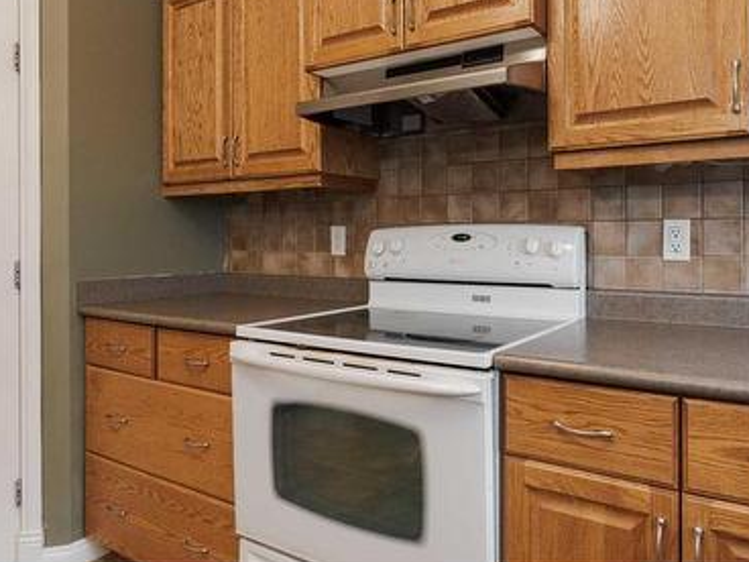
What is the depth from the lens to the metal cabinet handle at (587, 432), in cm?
115.2
